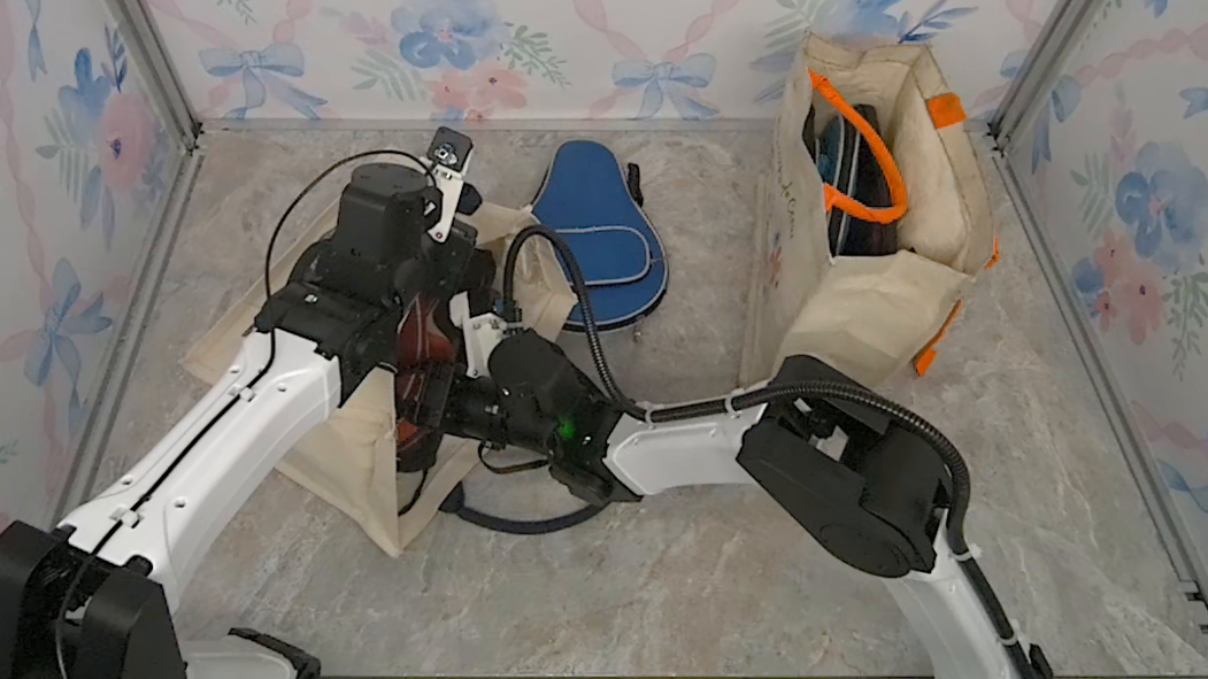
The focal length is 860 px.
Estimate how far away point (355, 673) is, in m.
0.796
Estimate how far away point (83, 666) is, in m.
0.403
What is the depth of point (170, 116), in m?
1.214
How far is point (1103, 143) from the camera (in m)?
1.057
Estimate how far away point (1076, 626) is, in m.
0.822
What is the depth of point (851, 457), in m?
0.574
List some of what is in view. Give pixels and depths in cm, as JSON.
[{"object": "dark items in orange bag", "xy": [848, 164], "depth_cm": 93.2}]
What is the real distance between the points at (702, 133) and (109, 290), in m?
0.813
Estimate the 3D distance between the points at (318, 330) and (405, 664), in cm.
40.2
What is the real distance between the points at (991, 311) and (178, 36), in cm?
109.0
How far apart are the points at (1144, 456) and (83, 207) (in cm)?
126.1
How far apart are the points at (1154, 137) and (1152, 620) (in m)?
0.518
